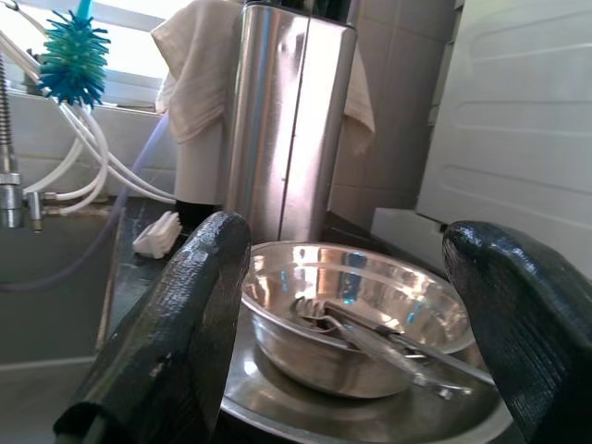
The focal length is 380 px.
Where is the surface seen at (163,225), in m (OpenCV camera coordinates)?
(-0.139, 0.010, 0.385)

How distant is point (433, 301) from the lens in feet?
0.788

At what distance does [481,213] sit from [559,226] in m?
0.089

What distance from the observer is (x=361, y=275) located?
0.271m

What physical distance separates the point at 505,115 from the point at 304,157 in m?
0.263

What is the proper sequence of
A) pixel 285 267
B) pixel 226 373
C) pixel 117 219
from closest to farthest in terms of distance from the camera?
pixel 226 373 < pixel 285 267 < pixel 117 219

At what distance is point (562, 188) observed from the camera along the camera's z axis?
37.8 cm

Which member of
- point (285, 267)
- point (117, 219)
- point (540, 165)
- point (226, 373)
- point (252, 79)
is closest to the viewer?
point (226, 373)

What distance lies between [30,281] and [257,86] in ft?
1.286

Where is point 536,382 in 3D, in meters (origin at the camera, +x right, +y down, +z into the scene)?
(0.042, 0.029, 0.064)

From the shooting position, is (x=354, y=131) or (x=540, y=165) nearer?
(x=540, y=165)

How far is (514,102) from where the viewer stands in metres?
0.430

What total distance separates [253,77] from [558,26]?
33.5 centimetres

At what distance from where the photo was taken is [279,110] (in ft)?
1.125

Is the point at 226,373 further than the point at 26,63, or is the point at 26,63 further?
the point at 26,63

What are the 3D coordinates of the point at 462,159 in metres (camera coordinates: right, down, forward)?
(0.222, -0.075, 0.488)

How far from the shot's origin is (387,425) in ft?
0.609

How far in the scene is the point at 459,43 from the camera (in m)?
0.508

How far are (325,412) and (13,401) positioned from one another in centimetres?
43.5

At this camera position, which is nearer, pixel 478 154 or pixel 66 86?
pixel 66 86

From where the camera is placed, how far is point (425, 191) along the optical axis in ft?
1.768

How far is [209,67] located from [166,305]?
1.317 feet

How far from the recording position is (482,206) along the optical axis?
453 mm
